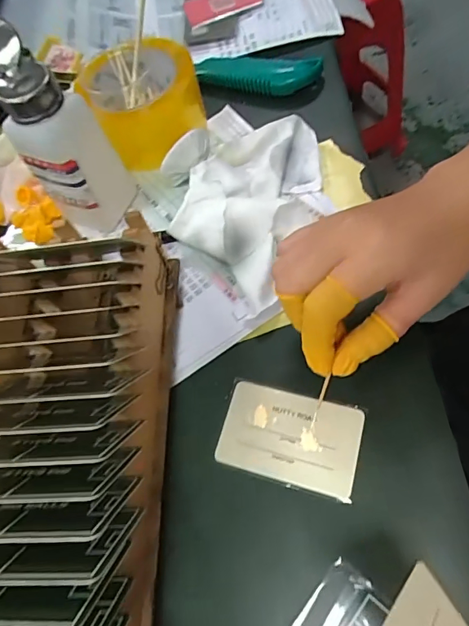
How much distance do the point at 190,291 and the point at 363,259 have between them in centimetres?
15.3

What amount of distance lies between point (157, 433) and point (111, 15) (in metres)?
0.470

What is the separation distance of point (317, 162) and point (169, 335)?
7.83 inches

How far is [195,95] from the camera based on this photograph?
39.6 centimetres

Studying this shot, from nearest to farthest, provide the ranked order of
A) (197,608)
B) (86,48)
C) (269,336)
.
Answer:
(197,608), (269,336), (86,48)

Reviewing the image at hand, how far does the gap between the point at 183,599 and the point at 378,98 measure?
1537mm

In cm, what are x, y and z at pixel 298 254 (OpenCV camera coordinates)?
(3.7, -3.4, 25.2)

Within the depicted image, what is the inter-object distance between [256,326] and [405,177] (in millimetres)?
1131

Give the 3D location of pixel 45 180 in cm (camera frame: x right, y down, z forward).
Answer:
(-14.5, -10.2, 33.7)

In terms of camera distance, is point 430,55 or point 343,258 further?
point 430,55

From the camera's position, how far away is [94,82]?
38.9 cm

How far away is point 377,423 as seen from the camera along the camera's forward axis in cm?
27.2

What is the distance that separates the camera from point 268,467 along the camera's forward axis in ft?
0.883

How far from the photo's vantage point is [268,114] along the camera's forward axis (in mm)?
398

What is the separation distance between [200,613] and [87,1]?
596 millimetres

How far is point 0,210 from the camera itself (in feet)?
1.296

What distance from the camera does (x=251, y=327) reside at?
0.313 metres

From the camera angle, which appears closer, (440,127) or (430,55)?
(440,127)

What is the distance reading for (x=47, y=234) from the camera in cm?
37.9

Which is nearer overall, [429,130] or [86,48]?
[86,48]

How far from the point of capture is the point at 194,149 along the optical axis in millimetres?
361

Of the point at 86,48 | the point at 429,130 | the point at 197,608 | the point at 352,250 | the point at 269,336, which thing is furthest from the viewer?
the point at 429,130

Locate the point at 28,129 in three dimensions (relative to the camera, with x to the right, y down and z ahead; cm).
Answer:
(-14.2, -12.6, 30.2)
